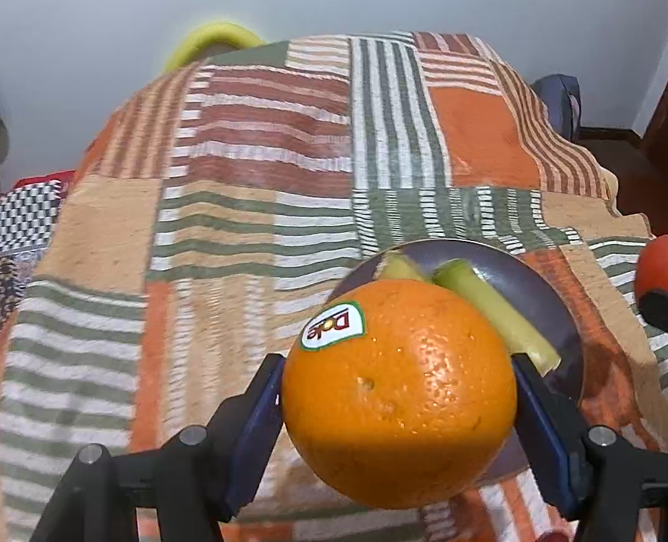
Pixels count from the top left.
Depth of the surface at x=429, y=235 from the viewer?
Around 36.2 cm.
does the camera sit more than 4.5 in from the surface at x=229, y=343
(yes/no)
yes
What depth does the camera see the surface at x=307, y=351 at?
Close to 10.0 cm.
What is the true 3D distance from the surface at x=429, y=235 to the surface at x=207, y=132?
Looks like 25.2 cm.
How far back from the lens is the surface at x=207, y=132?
Looks like 36.4 cm.
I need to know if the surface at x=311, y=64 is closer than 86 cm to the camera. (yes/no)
yes
